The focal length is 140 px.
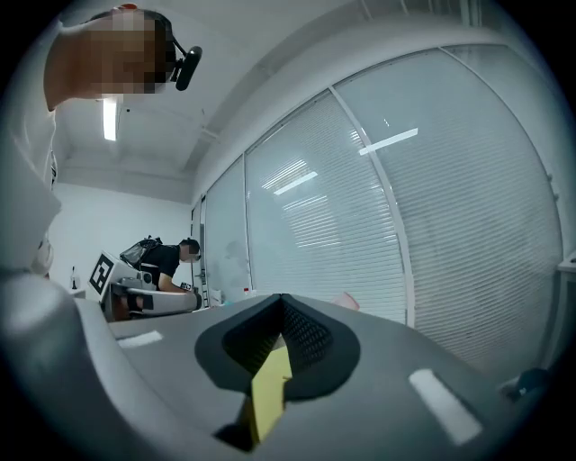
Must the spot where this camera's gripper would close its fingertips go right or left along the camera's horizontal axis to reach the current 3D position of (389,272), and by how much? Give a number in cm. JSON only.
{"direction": "right", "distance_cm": 50.4}

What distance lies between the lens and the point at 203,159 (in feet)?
8.222

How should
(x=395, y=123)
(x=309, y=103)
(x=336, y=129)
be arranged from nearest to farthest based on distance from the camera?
(x=395, y=123) < (x=336, y=129) < (x=309, y=103)

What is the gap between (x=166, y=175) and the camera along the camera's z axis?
2406 mm

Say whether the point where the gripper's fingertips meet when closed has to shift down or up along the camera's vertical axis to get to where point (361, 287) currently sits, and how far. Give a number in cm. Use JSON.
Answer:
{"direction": "down", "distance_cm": 25.5}

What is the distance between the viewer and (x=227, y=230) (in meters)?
1.492

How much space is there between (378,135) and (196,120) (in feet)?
8.685

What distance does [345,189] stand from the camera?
0.719 m

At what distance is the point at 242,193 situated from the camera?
135.6 centimetres

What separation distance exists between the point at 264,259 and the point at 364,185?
881 millimetres

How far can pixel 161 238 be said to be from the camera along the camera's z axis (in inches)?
83.60

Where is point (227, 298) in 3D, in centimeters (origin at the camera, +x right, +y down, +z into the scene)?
(-66.9, 81.2, 140.3)

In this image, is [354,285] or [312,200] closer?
[354,285]

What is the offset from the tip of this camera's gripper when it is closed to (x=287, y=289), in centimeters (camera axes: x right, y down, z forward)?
(2.4, 38.0, 80.6)

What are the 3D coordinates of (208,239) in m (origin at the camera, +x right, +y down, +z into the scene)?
(-1.135, 0.173, 1.853)

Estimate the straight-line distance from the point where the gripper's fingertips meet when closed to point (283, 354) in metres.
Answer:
0.666

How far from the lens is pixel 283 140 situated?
106.9 centimetres

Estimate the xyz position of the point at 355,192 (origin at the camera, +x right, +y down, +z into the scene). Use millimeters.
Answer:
(385, -196, 679)

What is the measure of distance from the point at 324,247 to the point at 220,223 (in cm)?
137.8

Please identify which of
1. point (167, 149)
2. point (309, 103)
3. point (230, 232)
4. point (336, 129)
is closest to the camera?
point (336, 129)

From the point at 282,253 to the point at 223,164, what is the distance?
1.608 metres

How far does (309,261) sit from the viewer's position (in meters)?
0.829

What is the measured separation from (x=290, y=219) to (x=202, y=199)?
203.7 centimetres

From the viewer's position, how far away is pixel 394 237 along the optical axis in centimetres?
54.1

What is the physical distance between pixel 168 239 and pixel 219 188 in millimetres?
1659

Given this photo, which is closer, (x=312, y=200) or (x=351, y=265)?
(x=351, y=265)
